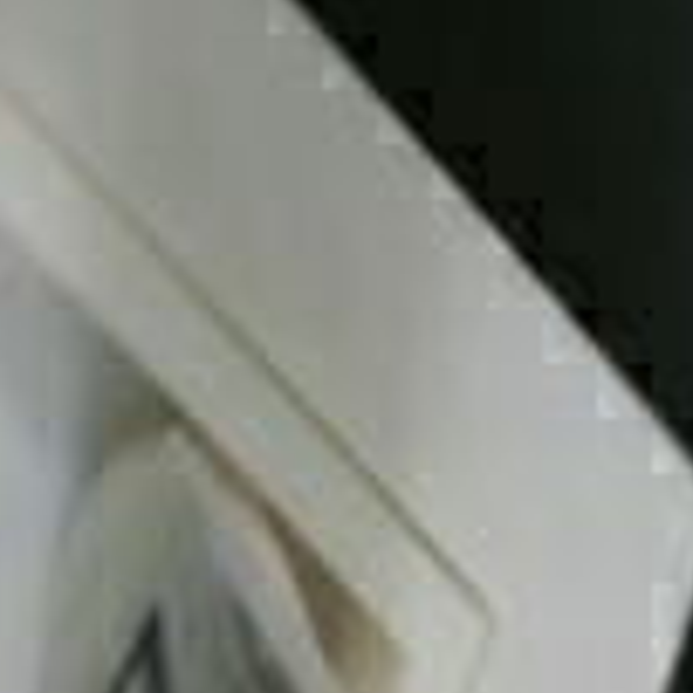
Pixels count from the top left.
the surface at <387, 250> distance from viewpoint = 0.119 m.
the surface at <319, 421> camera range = 0.120 m.
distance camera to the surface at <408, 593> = 0.123 m.
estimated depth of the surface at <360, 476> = 0.121 m.
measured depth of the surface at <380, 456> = 0.121 m.
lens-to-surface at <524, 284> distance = 0.123 m.
